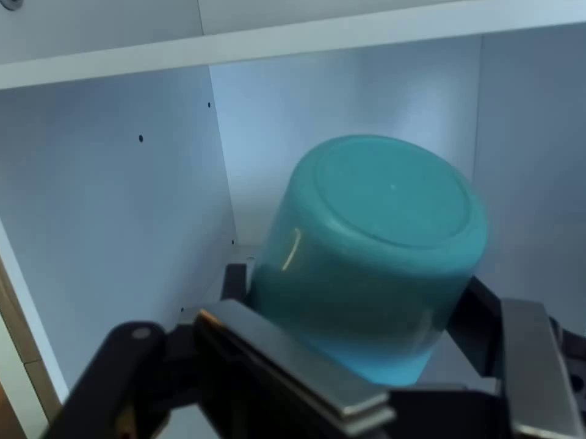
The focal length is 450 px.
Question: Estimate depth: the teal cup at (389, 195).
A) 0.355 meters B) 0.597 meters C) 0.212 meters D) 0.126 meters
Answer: D

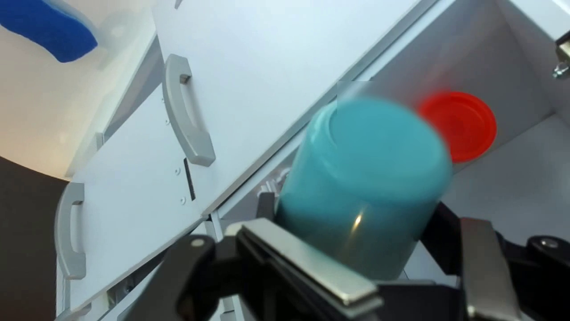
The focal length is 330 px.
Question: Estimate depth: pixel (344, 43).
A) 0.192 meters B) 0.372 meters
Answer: A

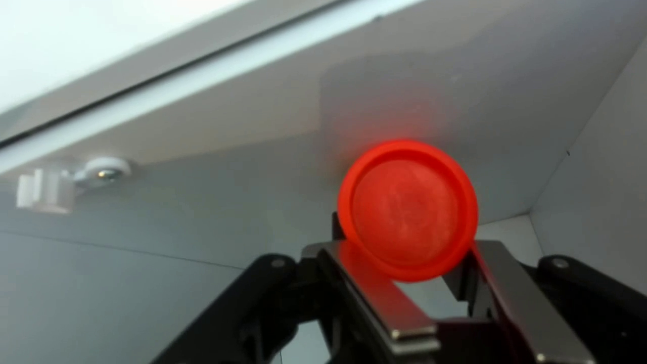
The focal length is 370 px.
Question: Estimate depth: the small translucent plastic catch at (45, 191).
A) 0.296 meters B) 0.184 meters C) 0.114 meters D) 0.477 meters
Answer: C

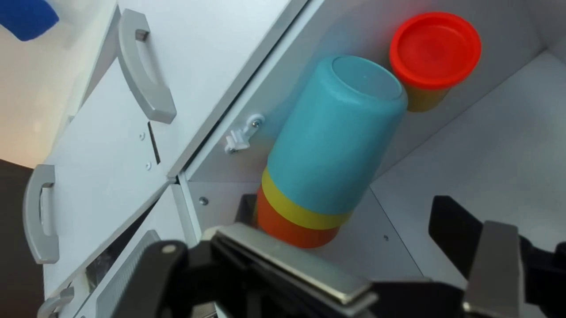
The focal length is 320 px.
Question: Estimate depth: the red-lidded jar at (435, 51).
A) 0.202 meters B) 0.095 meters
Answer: A

